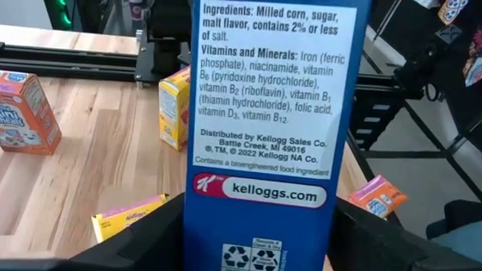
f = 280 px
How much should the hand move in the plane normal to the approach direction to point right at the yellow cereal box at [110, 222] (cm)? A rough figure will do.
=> Left: 12 cm / down: 8 cm
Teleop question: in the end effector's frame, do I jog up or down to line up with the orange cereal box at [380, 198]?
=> Down
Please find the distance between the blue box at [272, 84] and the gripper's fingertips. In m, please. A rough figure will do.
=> Around 0.05 m
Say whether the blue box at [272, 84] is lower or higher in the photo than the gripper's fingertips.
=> Higher
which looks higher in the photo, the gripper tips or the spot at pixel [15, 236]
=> The gripper tips
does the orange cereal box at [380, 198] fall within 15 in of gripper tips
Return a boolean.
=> True
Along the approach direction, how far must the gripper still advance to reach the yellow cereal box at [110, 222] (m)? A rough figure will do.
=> Around 0.11 m
